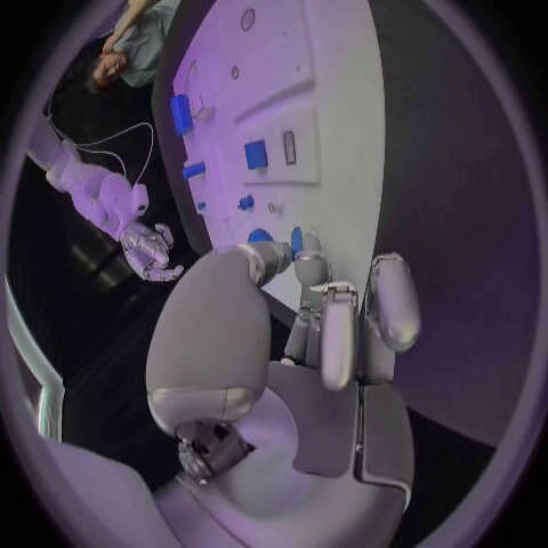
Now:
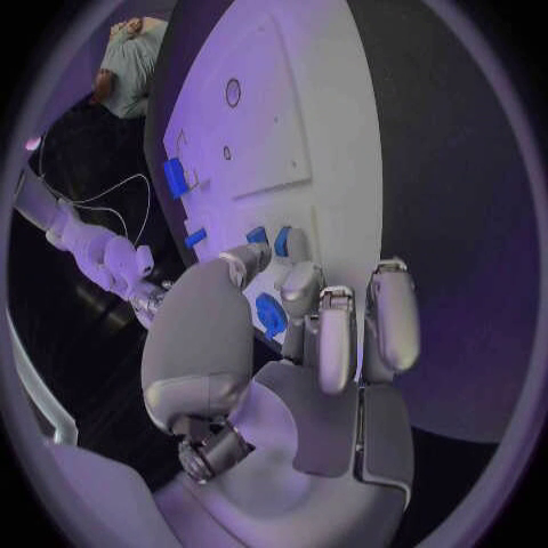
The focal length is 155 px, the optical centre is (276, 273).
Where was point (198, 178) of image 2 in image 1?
[203, 103]
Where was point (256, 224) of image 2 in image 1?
[255, 138]
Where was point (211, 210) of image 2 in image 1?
[212, 139]
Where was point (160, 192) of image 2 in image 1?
[164, 137]
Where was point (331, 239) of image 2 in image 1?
[332, 144]
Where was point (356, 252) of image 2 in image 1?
[359, 158]
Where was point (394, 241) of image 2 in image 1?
[399, 145]
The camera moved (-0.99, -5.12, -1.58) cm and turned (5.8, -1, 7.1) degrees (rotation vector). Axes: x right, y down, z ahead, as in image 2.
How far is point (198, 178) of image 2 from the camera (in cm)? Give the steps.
Same point in image 1: (203, 103)
Lens distortion: too large to triangulate
Depth ≈ 18.0 cm
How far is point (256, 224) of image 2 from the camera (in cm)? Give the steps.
Same point in image 1: (255, 138)
Lens distortion: too large to triangulate
Depth ≈ 16.6 cm
